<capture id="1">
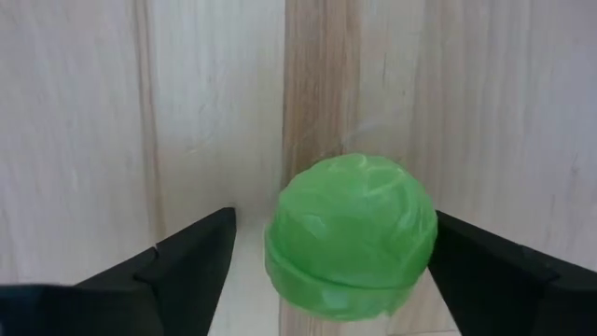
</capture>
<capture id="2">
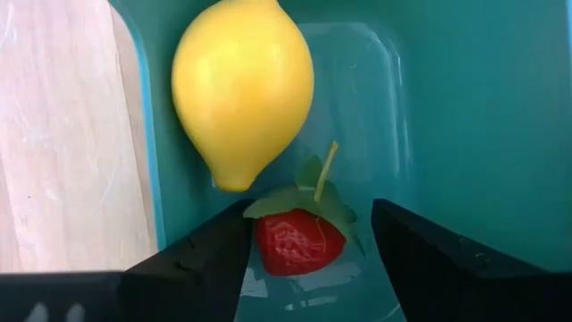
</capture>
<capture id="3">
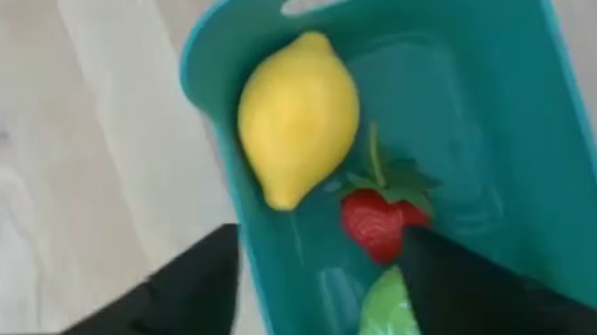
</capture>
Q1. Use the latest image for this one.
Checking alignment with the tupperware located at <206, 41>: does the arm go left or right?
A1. Left.

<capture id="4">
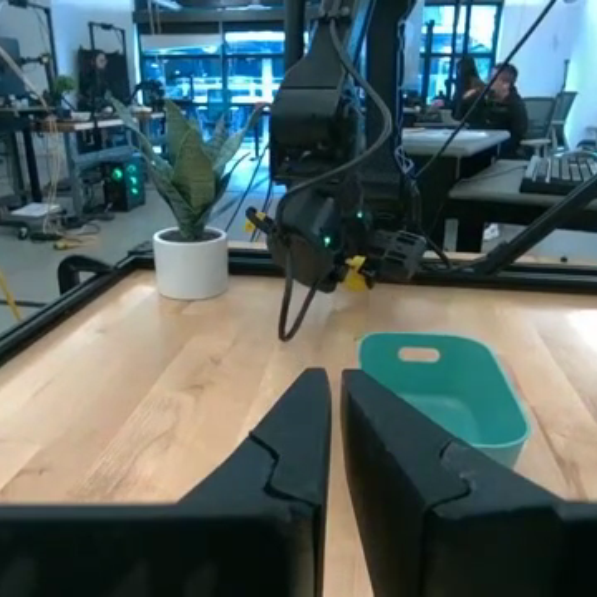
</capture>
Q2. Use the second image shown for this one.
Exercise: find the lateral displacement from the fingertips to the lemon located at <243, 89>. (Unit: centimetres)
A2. Something like 2.3 cm to the left.

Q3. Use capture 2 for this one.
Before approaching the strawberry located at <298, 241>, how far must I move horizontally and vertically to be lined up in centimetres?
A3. 0.7 cm to the left and 0.1 cm down in the gripper frame.

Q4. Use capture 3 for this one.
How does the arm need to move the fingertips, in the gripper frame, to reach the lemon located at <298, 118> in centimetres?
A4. Move 0.5 cm to the left, 2.1 cm up and 4.8 cm forward.

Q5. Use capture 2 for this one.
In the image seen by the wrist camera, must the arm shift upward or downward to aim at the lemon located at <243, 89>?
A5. Up, in the camera frame.

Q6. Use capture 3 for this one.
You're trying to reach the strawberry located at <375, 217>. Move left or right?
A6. I'd say right.

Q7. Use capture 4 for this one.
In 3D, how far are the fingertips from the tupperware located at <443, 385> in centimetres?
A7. 37.0 cm, roughly.

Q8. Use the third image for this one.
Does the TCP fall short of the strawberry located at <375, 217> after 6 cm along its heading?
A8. No.

